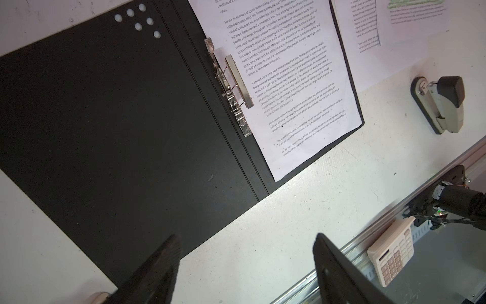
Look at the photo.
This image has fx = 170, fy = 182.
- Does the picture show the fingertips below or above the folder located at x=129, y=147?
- Below
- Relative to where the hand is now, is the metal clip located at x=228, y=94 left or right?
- Left
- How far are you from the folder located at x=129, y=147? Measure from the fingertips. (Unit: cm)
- 20.5 centimetres
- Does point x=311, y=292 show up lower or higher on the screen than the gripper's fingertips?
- Lower
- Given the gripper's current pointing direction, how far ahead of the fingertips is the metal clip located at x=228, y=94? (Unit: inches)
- 7.6 inches
